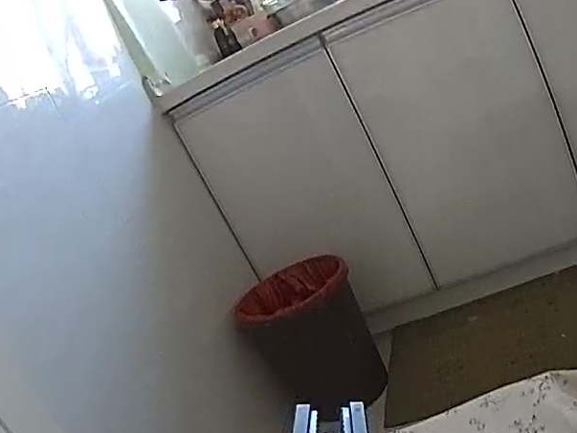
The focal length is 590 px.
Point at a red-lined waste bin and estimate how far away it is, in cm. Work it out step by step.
Pixel: (300, 314)
Endpoints: (268, 362), (363, 318)
Span in the image = √((363 − 268)² + (362 − 318)²) = 105 px
True span ≈ 22.3 cm
Depth = focal length × true span ÷ span in the image = 590 × 22.3 ÷ 105 = 125.3 cm
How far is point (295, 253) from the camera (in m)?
1.422
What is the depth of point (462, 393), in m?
1.170
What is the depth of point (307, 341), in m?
1.188
